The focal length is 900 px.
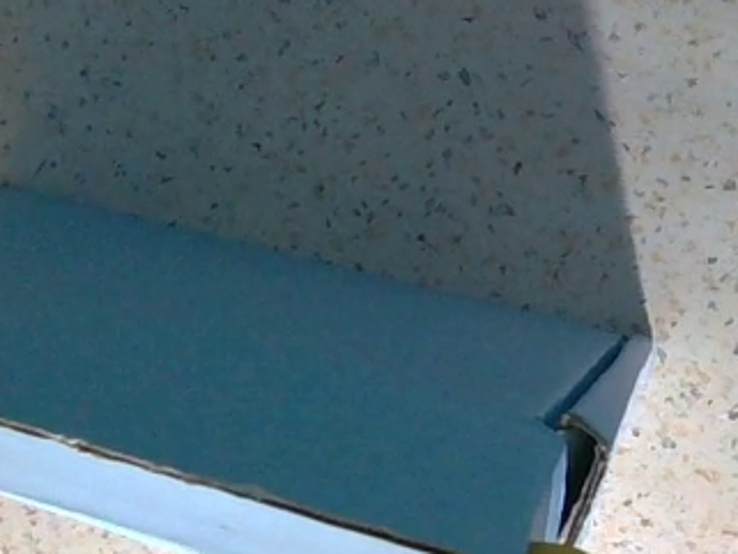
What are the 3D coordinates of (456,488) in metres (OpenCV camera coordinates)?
(0.010, 0.024, 0.104)

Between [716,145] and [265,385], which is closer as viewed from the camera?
[265,385]

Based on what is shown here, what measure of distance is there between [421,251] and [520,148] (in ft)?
0.128

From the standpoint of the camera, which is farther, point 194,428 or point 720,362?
point 720,362

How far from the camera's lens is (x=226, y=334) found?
6.11 inches

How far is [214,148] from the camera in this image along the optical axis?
27.1cm

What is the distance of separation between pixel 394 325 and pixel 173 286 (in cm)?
4.4

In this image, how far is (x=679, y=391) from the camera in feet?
0.735

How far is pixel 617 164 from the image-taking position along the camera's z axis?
9.10 inches

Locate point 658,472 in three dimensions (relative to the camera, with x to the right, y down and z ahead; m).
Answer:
(0.075, 0.051, 0.225)

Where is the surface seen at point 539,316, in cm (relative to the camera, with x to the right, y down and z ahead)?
(4.4, 1.0, 22.7)

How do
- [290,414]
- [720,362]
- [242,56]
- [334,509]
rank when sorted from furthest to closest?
[242,56]
[720,362]
[290,414]
[334,509]

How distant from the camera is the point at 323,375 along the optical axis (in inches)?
5.47

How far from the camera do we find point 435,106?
24.9cm

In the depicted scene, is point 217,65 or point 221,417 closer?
point 221,417

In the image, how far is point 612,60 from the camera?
0.762ft

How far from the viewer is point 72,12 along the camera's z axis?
0.948ft

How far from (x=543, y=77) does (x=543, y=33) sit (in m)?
0.012

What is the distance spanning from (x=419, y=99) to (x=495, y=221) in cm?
4.0

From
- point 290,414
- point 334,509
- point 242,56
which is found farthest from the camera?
point 242,56

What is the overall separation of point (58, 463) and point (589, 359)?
102mm

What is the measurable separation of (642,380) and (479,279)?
0.168ft

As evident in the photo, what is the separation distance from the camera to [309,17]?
26.2 cm
